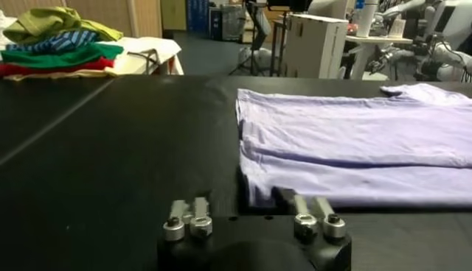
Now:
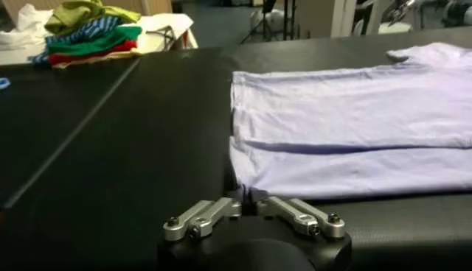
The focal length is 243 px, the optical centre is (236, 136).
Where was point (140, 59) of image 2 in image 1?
[114, 79]
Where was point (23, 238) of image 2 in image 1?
out of view
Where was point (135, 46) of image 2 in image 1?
[111, 65]
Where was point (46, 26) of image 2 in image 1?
[5, 32]
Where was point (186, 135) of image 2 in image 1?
[152, 183]
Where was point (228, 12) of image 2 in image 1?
[218, 45]
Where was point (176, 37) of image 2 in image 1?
[160, 61]
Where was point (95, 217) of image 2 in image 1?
out of view
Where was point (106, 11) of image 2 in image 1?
[82, 24]
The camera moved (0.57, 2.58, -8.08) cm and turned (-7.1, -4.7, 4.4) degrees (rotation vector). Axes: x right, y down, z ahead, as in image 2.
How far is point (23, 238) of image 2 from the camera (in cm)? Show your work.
Same point in image 1: out of view, so can't triangulate
Estimated depth: about 23.6 cm
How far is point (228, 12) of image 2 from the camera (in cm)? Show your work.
Same point in image 1: (218, 45)
Lens distortion: small
Corrected for the turn = (218, 45) rotated by (7.1, 4.7, -4.4) degrees = (229, 10)
Parallax in y = 10 - 12 = -2 px, too small to triangulate
Estimated depth: about 496.1 cm
